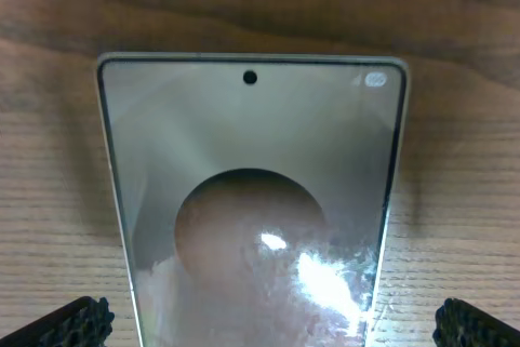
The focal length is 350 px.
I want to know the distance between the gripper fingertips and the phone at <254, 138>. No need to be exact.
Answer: Approximately 5 cm.
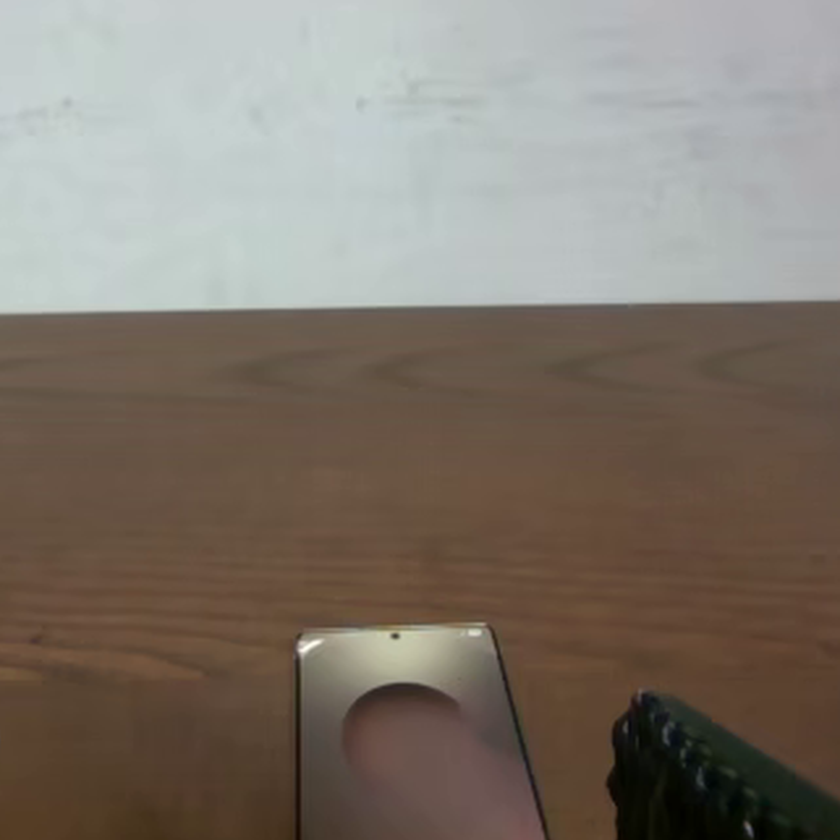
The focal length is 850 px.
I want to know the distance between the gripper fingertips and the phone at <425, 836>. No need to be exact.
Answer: Approximately 20 cm.
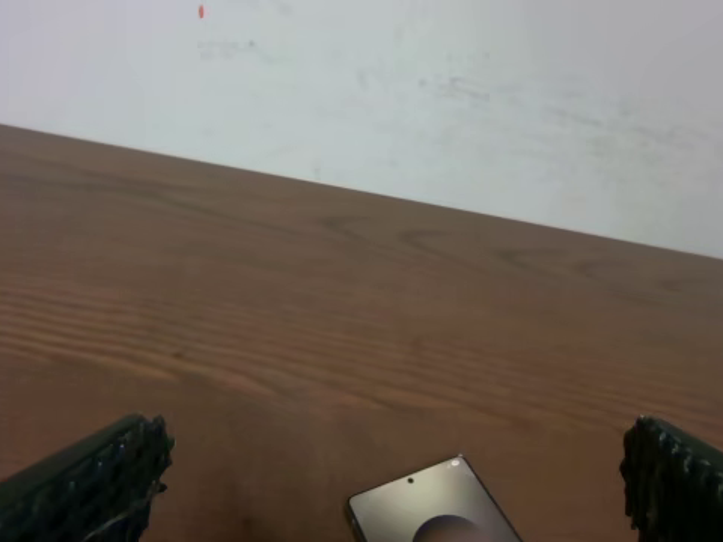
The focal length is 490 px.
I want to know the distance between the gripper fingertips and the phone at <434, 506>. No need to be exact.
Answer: Approximately 19 cm.
